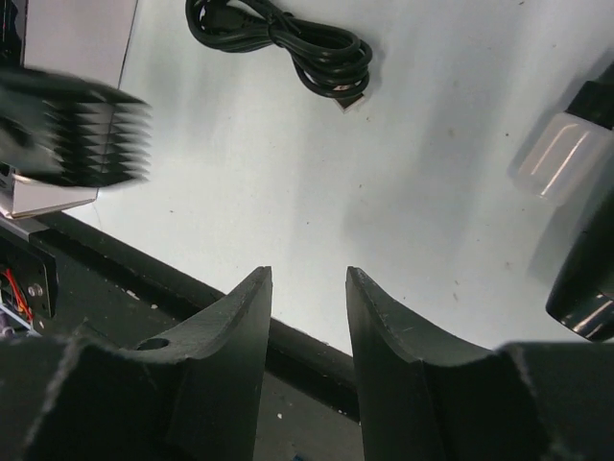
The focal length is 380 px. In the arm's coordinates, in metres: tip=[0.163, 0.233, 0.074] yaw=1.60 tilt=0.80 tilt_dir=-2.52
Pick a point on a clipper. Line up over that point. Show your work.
Clipper: at (583, 274)
Spot straight below the gripper: (364, 241)
Gap right in the picture ≈ 0.092 m
Gap up in the picture ≈ 0.008 m (as if seen from straight overhead; perspective puts the point's pixel below the landing spot)
Picture right, in the arm's axes = (cos(yaw), sin(yaw)) = (cos(1.60), sin(1.60)) = (-0.029, 1.000)
Picture up, in the arm's axes = (-sin(yaw), cos(yaw)) = (-1.000, -0.029)
Move = gap right × picture right + gap up × picture up = 0.092 × (-0.029, 1.000) + 0.008 × (-1.000, -0.029) = (-0.011, 0.092) m
Target = tip + move = (0.163, 0.233) + (-0.011, 0.092) = (0.152, 0.325) m
Distance to move = √((-0.011)² + 0.092²) = 0.093 m
Lined up already (within 0.02 m)? 0.093 ≥ 0.02, so no
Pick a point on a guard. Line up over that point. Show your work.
Guard: at (82, 130)
Spot straight below the gripper: (364, 241)
Gap right in the picture ≈ -0.086 m
Gap up in the picture ≈ 0.058 m
Picture right, in the arm's axes = (cos(yaw), sin(yaw)) = (cos(1.60), sin(1.60)) = (-0.029, 1.000)
Picture up, in the arm's axes = (-sin(yaw), cos(yaw)) = (-1.000, -0.029)
Move = gap right × picture right + gap up × picture up = -0.086 × (-0.029, 1.000) + 0.058 × (-1.000, -0.029) = (-0.056, -0.088) m
Target = tip + move = (0.163, 0.233) + (-0.056, -0.088) = (0.107, 0.145) m
Distance to move = √((-0.056)² + (-0.088)²) = 0.104 m
Lined up already (within 0.02 m)? 0.104 ≥ 0.02, so no
